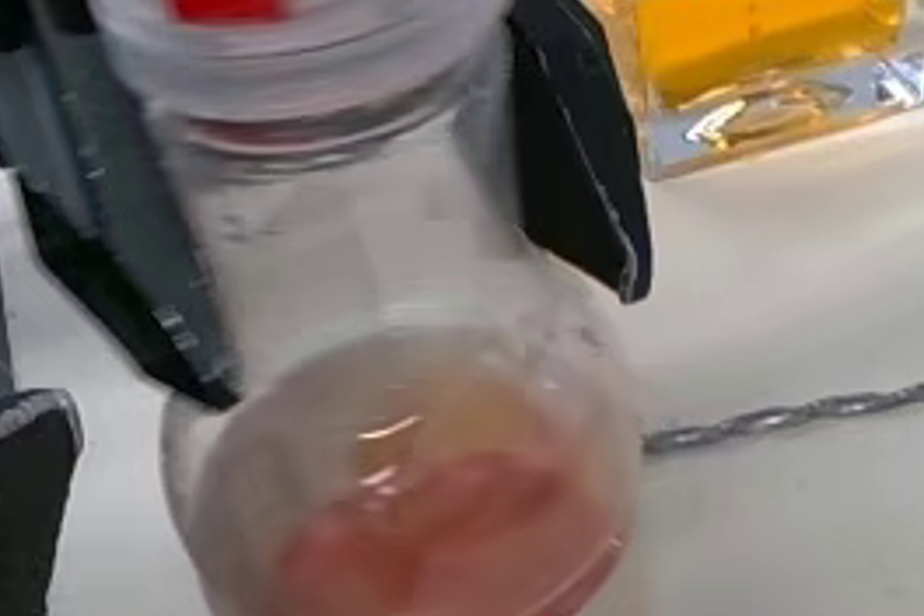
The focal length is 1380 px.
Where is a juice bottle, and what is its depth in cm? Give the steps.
Position in the image: (407, 509)
Edges: (167, 460), (607, 344)
Apparent size = √((607 − 167)² + (460 − 344)²) = 455 px
Real size ≈ 5.5 cm
Distance from the camera = focal length × real size ÷ apparent size = 1380 × 5.5 ÷ 455 = 16.7 cm
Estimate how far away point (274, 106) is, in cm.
12.2
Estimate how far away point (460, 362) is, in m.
0.153
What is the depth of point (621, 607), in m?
0.181
